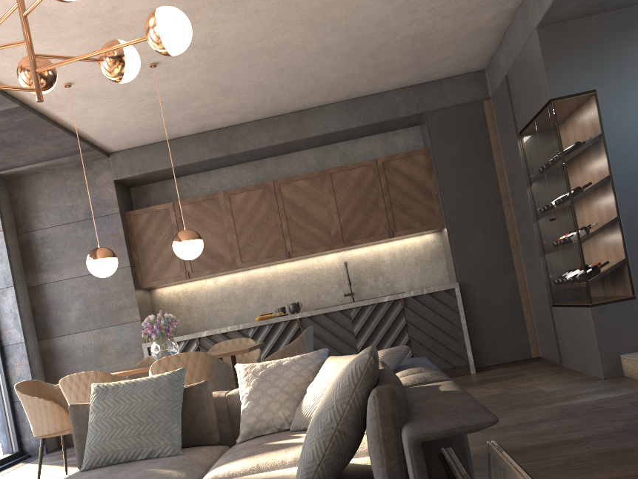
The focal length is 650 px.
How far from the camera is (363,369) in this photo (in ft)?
6.33

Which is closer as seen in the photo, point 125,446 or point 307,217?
point 125,446

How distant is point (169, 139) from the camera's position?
7185mm

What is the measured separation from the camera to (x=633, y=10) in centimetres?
527

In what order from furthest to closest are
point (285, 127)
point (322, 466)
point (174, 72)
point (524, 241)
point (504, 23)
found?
point (285, 127)
point (524, 241)
point (504, 23)
point (174, 72)
point (322, 466)

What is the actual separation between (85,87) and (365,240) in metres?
3.17

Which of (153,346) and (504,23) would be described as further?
(504,23)

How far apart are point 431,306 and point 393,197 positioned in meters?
1.24

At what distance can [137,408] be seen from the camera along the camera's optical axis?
3171 mm

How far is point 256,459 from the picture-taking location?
266 cm

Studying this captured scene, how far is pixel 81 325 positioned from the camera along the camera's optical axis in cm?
705

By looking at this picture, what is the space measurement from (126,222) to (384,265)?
2.92m

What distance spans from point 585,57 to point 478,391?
2.77 meters

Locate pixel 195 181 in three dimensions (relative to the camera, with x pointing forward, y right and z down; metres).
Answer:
(7.62, -1.42, -0.66)

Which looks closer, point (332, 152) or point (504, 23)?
point (504, 23)

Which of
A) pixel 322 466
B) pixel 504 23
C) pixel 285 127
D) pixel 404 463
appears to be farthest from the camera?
pixel 285 127

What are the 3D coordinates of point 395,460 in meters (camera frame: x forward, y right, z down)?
(1.78, 0.21, 0.62)

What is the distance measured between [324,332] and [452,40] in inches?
119

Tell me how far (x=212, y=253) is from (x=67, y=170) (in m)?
1.83

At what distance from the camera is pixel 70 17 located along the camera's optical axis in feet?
14.1

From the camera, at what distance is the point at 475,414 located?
68.3 inches

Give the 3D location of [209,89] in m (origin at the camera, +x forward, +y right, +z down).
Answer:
(6.00, -0.98, -1.32)

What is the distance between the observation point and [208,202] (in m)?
7.24
